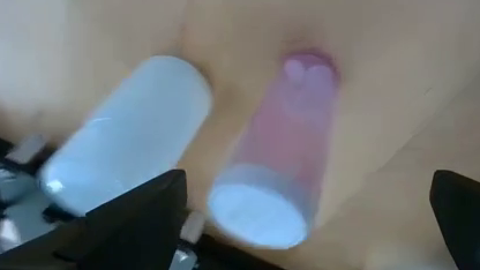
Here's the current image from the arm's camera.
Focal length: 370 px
Q1. Which way does the plain light-wood board at (x=466, y=9) travel if it's shoved outward, away from the photo's middle, right or left?
A1. Right.

Q2. A gripper sweeps horizontally across the image from the left edge to the right edge. Which does it pass first, the white bottle at (x=129, y=142) or the pink bottle at (x=265, y=190)?
A2. The white bottle.

Q3. Explaining to a person looking back at the camera: is the pink bottle at (x=265, y=190) on their left or right relative to the white bottle at (x=129, y=142)?
A3. Left.

